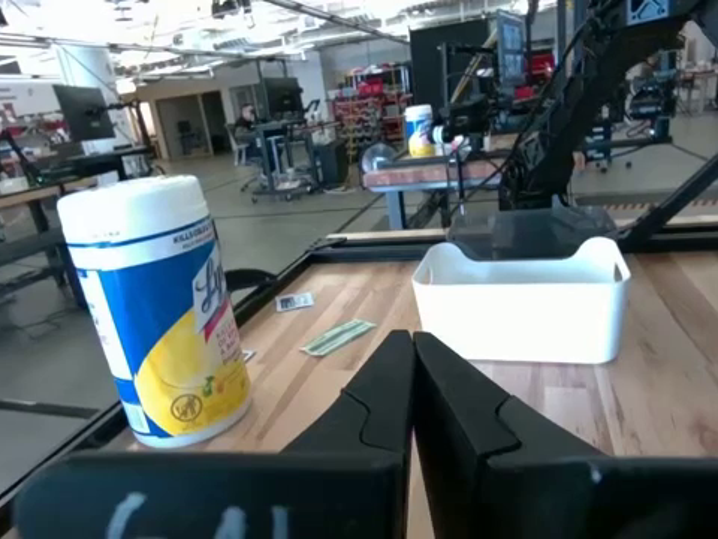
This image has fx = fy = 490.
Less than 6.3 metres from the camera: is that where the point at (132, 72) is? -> yes
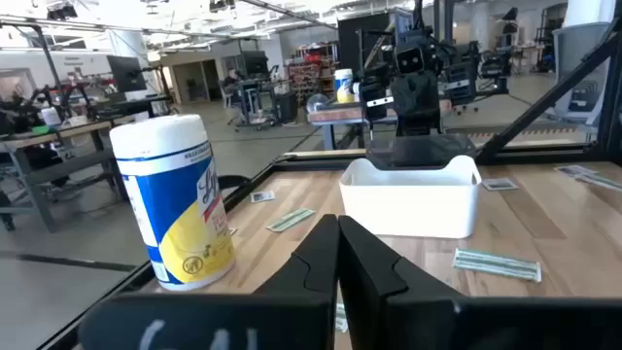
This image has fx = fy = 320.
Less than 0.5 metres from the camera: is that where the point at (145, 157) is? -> yes
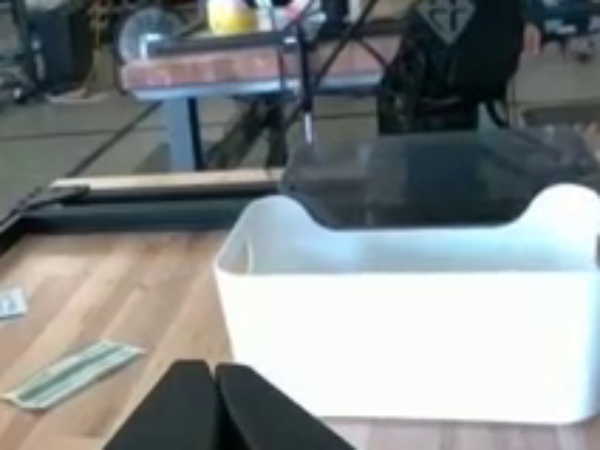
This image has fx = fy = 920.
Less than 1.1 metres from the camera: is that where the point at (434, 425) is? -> yes
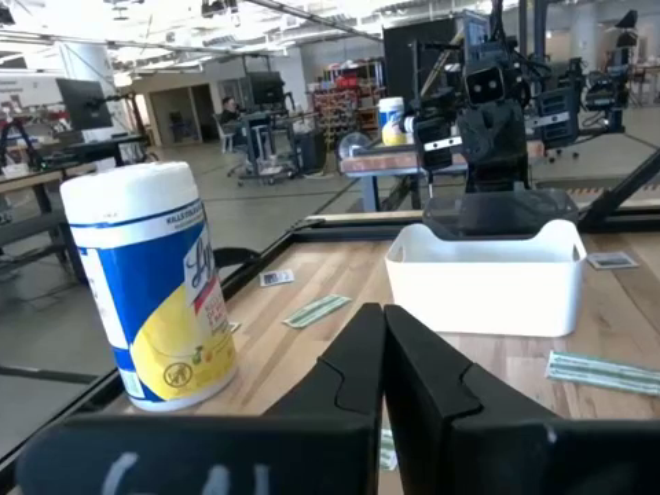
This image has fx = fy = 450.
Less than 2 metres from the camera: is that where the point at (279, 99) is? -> no
